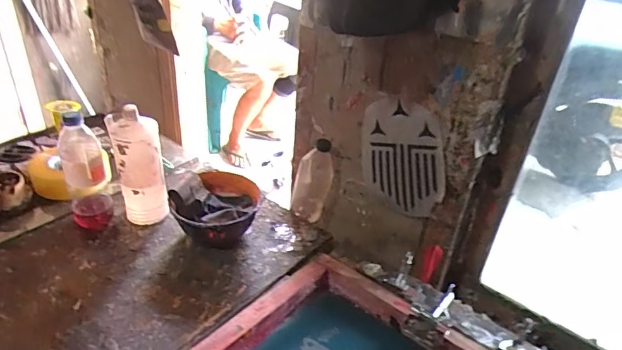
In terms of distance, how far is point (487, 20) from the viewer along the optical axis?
638 millimetres

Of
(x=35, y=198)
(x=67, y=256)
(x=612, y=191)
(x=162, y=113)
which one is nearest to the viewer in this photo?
(x=67, y=256)

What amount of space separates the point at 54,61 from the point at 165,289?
146.8cm

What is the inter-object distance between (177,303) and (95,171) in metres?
0.290

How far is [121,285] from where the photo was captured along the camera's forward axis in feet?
2.472

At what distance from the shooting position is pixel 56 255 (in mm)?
789

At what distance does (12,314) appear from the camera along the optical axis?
692 mm

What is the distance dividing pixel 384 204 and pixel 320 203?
14.4 centimetres

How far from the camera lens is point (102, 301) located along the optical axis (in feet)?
2.384

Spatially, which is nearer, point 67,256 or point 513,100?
point 513,100

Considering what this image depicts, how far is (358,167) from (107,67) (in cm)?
77.3

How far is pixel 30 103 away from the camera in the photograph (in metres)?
1.787

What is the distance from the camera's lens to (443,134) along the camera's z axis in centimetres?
73.1

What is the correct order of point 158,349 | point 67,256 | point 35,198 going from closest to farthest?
point 158,349, point 67,256, point 35,198

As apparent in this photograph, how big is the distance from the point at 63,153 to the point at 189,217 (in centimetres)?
23.7

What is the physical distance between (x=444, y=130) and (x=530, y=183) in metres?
1.577

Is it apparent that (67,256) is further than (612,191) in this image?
No

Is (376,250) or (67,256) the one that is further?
(376,250)

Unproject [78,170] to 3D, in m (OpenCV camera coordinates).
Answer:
(-0.400, -0.007, 0.780)

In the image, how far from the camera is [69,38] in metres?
1.834

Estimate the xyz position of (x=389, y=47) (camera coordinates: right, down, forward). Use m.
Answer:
(0.128, -0.208, 0.734)

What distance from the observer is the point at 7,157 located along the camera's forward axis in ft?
3.297

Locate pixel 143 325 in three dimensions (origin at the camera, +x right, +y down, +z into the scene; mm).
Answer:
(-256, 230, 693)
